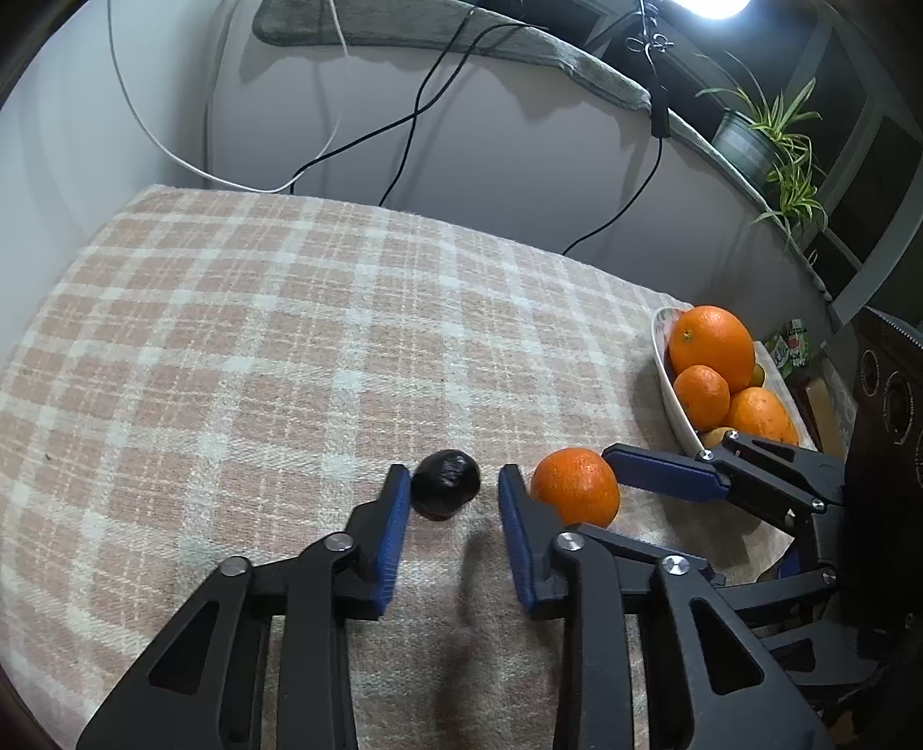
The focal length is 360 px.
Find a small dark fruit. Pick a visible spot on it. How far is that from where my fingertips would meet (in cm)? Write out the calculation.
Where the fingertips would meet: pixel (454, 475), depth ≈ 13.1 cm
Small dark fruit: pixel (446, 485), depth ≈ 11.1 cm
Forward = object depth − fingertip depth = 11.1 − 13.1 = -2.0 cm
Right of the fingertips ≈ -0.3 cm
Down from the fingertips ≈ -0.2 cm
Straight-line distance = √(forward² + right² + down²) = √((-2.0)² + (-0.3)² + (-0.2)²) = 2.0 cm
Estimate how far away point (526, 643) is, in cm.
10.0
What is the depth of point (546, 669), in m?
0.094
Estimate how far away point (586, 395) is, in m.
0.189
